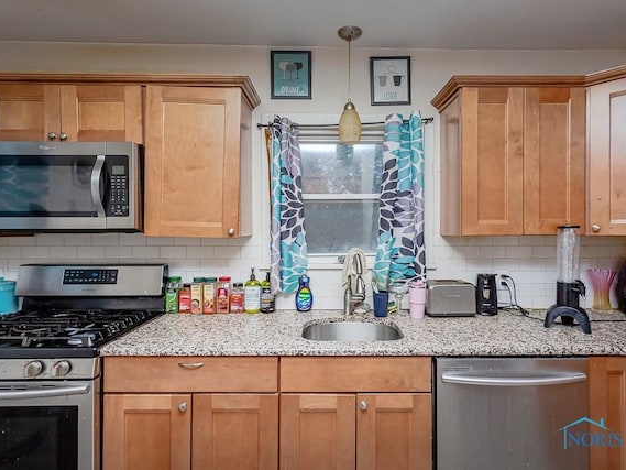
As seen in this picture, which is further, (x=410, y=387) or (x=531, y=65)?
(x=531, y=65)

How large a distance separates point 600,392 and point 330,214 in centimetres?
153

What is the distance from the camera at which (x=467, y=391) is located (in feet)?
4.58

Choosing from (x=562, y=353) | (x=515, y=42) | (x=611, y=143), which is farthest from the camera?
(x=515, y=42)

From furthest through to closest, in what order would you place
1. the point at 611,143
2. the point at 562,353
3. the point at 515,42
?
the point at 515,42 → the point at 611,143 → the point at 562,353

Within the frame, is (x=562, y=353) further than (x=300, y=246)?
No

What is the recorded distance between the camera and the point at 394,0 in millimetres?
1676

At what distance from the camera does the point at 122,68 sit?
7.07 ft

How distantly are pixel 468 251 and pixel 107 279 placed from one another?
210 centimetres

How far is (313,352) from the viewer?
1.44 m

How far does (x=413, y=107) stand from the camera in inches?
83.2

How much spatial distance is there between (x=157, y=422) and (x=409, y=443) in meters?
1.02

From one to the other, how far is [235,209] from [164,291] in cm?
68

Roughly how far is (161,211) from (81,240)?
2.33ft

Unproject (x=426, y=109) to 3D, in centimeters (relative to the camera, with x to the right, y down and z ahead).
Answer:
(68, -75, 211)

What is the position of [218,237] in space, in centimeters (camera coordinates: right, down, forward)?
(-47, 1, 181)

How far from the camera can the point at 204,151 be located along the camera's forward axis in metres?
1.80

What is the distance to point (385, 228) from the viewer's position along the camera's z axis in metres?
2.05

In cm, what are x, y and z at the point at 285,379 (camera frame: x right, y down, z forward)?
(-11, 59, 145)

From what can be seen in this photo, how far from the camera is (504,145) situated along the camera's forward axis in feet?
5.80

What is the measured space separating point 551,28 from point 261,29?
1576 mm

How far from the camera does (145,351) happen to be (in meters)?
1.46
